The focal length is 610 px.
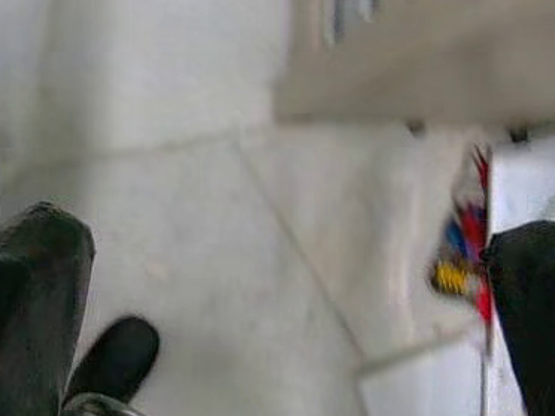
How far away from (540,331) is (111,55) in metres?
0.61

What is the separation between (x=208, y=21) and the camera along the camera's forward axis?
65.0 centimetres

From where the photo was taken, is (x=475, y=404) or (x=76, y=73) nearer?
(x=76, y=73)

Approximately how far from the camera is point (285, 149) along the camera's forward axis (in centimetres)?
67.2

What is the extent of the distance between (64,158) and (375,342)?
1.306 ft

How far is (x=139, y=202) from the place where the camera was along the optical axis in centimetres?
64.0

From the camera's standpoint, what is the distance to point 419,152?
27.83 inches

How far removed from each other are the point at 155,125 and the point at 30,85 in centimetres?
13.4

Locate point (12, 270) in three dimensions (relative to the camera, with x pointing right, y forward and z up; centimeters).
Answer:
(-3.2, 7.1, -0.8)

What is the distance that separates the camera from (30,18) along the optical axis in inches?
24.15

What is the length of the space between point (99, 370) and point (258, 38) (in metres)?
0.39

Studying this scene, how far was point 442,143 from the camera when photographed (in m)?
0.71

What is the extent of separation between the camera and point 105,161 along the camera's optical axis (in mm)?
631

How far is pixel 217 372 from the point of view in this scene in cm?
66.5

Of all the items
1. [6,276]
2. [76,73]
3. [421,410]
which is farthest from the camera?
[421,410]

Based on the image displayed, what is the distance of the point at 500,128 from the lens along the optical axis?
2.281ft

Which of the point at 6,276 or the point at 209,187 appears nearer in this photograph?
the point at 6,276

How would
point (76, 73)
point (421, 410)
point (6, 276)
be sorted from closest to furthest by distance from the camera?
1. point (6, 276)
2. point (76, 73)
3. point (421, 410)

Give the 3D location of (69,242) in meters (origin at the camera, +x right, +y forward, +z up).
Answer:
(-0.030, 0.088, -0.005)

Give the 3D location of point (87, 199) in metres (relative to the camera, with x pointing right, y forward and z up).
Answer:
(-0.199, 0.628, 0.009)

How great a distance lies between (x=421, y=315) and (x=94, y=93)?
44.0 centimetres

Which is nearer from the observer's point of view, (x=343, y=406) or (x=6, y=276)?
(x=6, y=276)

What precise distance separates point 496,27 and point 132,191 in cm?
41.9
